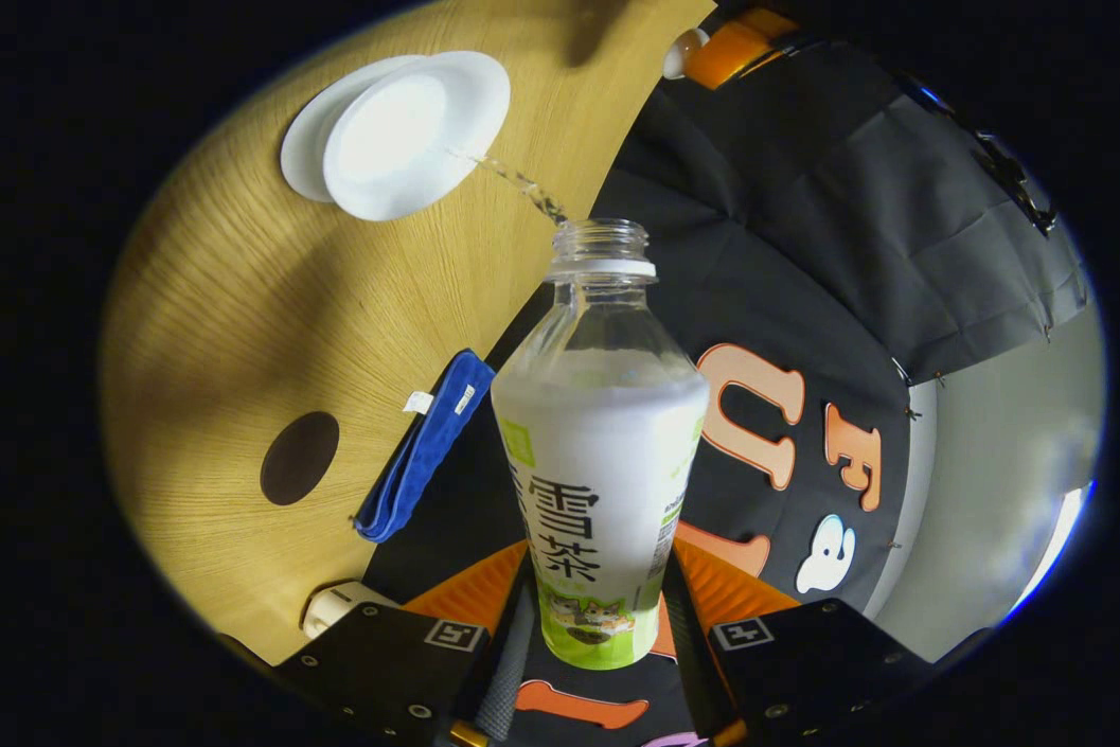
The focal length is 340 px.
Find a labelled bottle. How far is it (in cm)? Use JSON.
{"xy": [600, 385], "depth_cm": 6.9}
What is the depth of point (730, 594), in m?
0.084
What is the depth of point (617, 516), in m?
0.078
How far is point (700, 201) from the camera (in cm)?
67.9
